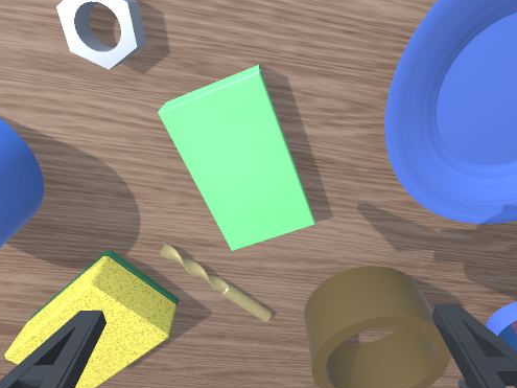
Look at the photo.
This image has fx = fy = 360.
the plate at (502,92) sideways correction: right by 131 mm
remaining stroke from fingertips to the drill bit: 136 mm
depth to the sponge at (123,307): 229 mm
the nut alignment move from the gripper axis: left by 88 mm and up by 55 mm
fingers to the box at (239,158) forward along the tool axis: 120 mm
fingertips to the roll of tape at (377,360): 242 mm
the nut forward separation from the fingertips along the gripper's pointing direction: 128 mm
